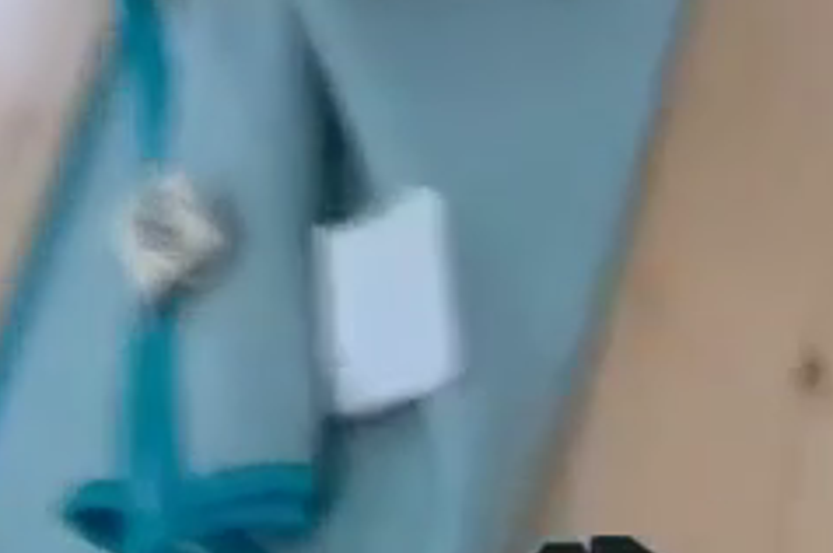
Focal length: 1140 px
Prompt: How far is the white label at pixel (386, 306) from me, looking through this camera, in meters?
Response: 0.222 m

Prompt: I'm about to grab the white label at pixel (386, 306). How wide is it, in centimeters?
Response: 2.9 cm

